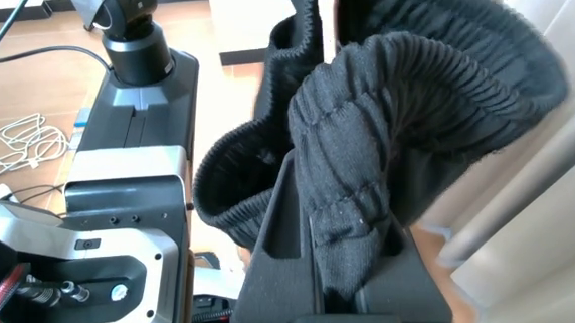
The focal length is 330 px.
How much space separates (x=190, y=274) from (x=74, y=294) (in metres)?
0.122

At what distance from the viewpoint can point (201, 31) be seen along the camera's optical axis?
2206 mm

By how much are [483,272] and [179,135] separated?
1.031 meters

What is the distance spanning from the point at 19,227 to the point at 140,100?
23.0 cm

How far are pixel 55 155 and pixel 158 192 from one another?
65.49 inches

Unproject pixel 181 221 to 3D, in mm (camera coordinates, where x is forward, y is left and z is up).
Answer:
(415, 136, -78)

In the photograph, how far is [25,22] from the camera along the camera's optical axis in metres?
2.473

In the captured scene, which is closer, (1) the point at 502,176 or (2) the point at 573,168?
(2) the point at 573,168

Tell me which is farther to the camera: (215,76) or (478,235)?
(215,76)

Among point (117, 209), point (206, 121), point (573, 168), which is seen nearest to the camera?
point (117, 209)

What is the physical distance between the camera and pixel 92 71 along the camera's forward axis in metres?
2.132

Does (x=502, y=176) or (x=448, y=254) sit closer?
(x=502, y=176)

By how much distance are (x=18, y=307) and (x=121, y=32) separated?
342 millimetres

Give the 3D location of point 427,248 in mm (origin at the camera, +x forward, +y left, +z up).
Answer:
(1251, -553, -343)

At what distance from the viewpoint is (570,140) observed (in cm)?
58.0

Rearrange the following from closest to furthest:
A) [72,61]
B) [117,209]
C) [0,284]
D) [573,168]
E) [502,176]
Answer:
1. [0,284]
2. [117,209]
3. [573,168]
4. [502,176]
5. [72,61]

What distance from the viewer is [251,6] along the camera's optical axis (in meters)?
1.810

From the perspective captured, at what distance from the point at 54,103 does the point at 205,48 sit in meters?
0.958

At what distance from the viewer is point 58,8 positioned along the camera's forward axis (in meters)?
2.545

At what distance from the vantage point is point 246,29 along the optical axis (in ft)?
6.125

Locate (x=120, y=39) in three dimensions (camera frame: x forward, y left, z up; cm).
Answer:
(46.0, 23.4, 17.0)

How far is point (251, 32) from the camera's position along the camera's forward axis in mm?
1878

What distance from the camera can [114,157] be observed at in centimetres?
43.4
